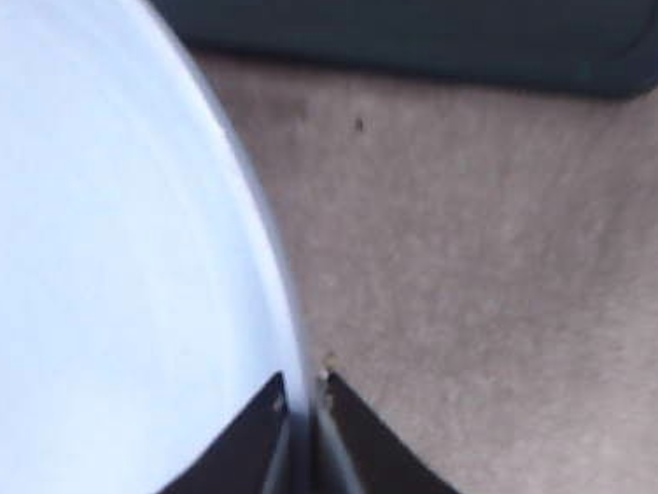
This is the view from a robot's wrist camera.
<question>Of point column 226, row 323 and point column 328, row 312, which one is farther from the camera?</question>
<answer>Point column 328, row 312 is deeper.</answer>
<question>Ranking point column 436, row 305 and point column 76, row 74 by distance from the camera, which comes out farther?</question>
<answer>That would be point column 436, row 305.</answer>
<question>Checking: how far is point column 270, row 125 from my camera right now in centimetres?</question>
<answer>About 31.6 centimetres from the camera.</answer>
